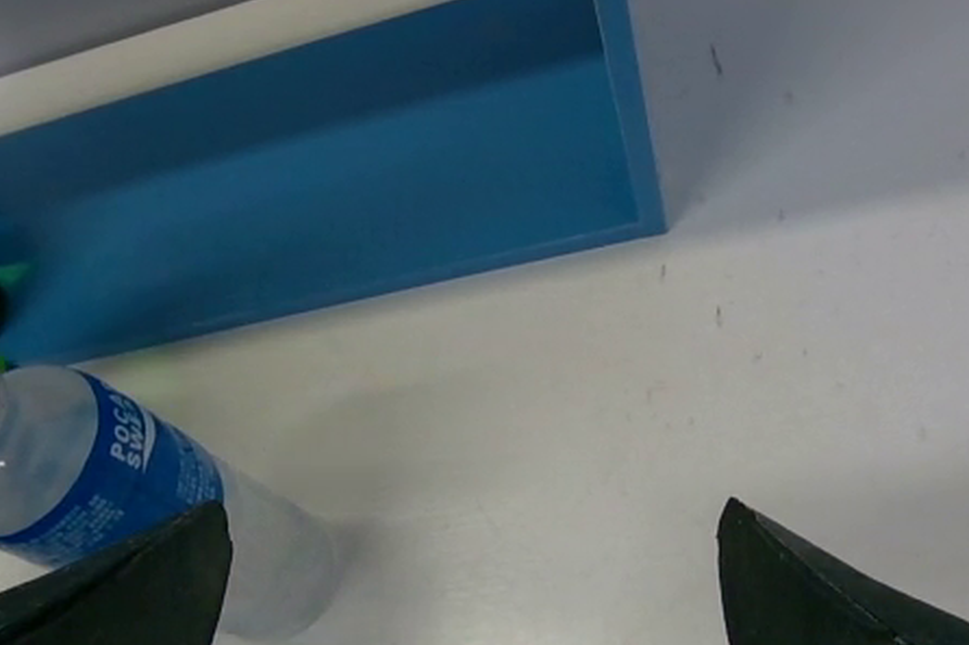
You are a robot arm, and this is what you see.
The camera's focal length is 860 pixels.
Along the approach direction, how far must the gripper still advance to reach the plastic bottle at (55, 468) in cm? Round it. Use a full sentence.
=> Projected onto the approach axis, the distance from the fingertips to the plastic bottle at (55, 468) comes to 7 centimeters.
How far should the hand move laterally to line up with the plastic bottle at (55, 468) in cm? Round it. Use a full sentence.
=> Relative to the jaws, the side-to-side position of the plastic bottle at (55, 468) is 13 centimeters left.
